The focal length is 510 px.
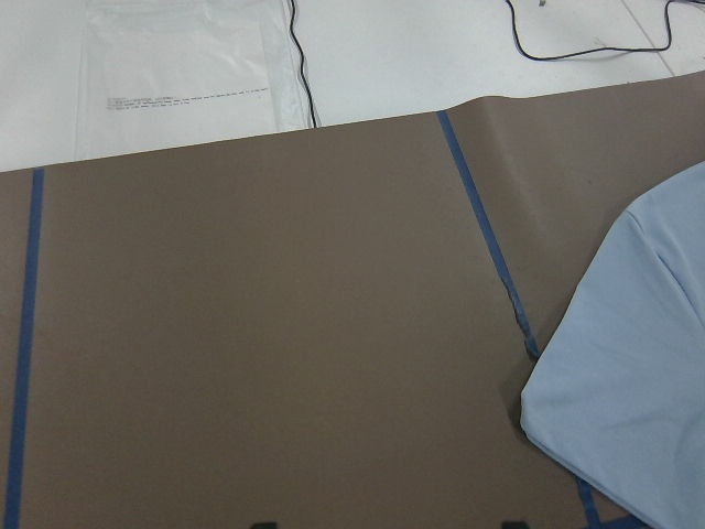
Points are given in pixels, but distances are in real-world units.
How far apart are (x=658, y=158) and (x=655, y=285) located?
152 millimetres

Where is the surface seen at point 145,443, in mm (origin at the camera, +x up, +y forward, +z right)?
(-131, 382, -154)

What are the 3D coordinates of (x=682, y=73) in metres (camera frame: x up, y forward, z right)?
(0.283, 0.741, 0.479)

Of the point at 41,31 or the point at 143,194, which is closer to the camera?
the point at 143,194

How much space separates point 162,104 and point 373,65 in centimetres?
28.9

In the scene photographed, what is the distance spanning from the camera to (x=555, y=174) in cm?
51.1

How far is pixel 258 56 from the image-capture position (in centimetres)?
70.5

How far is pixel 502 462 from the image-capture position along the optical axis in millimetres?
388

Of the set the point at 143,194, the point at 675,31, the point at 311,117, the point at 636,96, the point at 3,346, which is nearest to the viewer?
the point at 3,346

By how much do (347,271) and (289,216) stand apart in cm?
7.8

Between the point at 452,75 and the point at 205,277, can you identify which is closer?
the point at 205,277

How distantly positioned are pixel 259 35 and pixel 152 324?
18.95 inches

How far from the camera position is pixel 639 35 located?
772mm

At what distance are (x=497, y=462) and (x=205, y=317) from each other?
0.258 m

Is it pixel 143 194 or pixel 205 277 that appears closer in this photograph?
pixel 205 277

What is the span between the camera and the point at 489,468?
0.385m

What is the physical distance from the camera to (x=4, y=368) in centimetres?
40.0

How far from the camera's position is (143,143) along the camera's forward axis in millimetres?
629

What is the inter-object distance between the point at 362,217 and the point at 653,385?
0.283 metres

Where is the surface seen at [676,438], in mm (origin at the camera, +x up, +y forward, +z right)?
(-134, 401, 255)

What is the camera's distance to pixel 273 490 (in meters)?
0.371

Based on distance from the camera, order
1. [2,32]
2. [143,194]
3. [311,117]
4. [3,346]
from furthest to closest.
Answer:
[2,32]
[311,117]
[143,194]
[3,346]

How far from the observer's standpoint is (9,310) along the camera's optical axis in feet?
1.384
